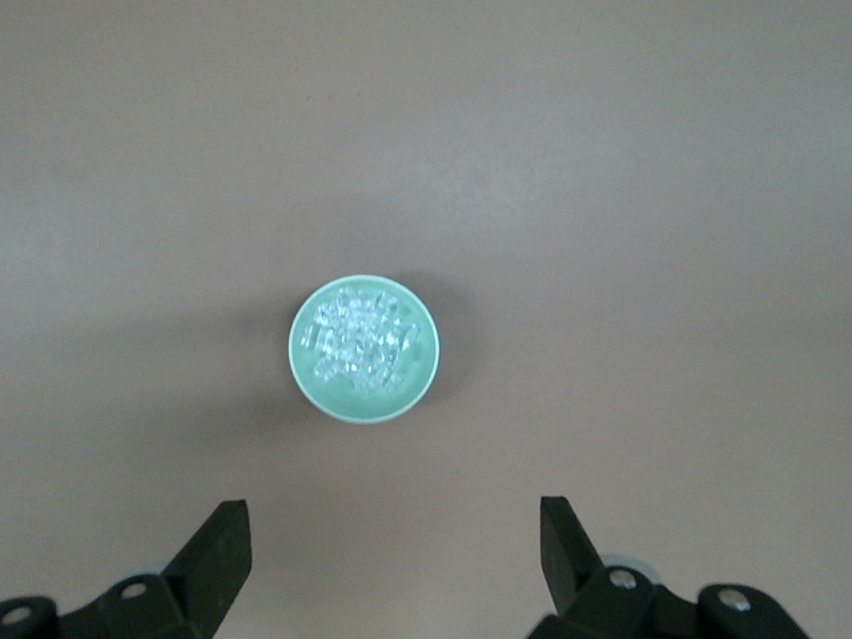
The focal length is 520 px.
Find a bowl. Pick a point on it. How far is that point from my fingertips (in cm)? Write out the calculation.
Where the fingertips would meet: at (395, 509), depth: about 16.4 cm
Bowl: at (362, 349), depth: about 49.2 cm
Forward = object depth - fingertip depth = 49.2 - 16.4 = 32.8 cm
Right of the fingertips: about -5.2 cm
Down from the fingertips: about -3.3 cm
Total distance = sqrt(forward^2 + right^2 + down^2) = sqrt(32.8^2 + (-5.2)^2 + (-3.3)^2) = 33.4 cm
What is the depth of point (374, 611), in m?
0.562
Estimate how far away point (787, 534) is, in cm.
56.9
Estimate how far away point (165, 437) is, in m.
0.521
